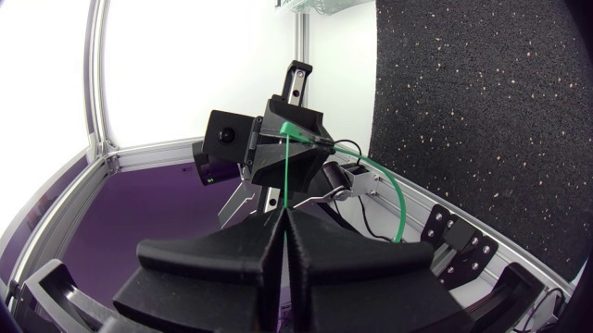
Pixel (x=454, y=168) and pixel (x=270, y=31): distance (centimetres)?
70.1cm

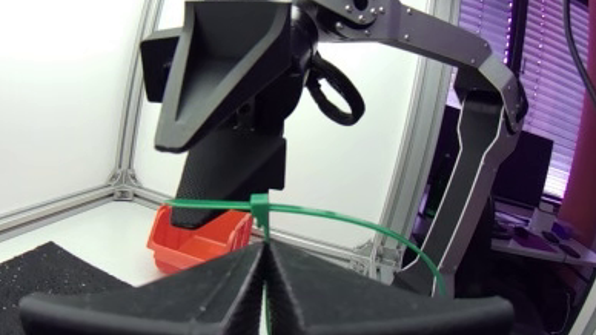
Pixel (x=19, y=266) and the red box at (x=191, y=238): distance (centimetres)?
39.6cm

